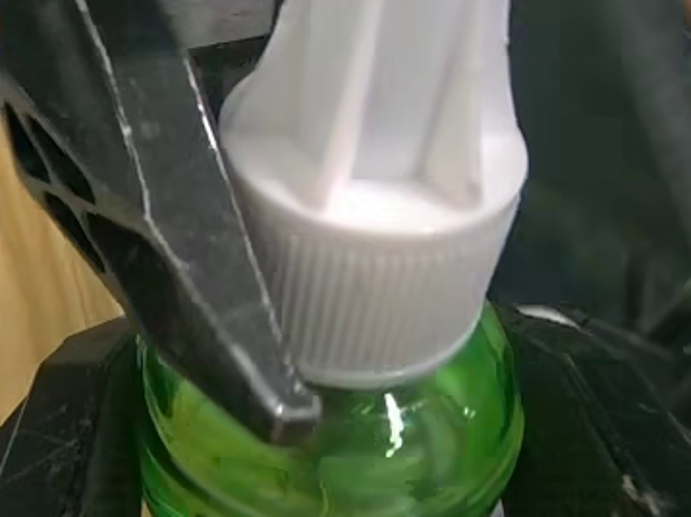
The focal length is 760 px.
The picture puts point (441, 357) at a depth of 68 millimeters.
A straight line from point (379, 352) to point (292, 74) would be 23 millimeters long.
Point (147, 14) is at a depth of 71 millimeters.
